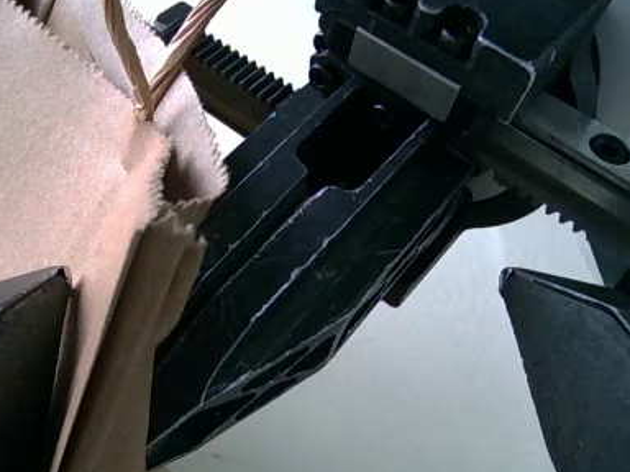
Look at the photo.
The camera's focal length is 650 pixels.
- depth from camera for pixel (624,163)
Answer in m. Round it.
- 0.10 meters
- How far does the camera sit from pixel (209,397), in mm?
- 80 millimeters
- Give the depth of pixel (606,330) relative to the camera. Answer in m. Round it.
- 0.08 meters
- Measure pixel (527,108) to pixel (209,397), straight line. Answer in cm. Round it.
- 6 centimeters
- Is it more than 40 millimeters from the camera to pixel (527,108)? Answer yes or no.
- yes
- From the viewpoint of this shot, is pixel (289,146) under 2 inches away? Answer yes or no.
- no
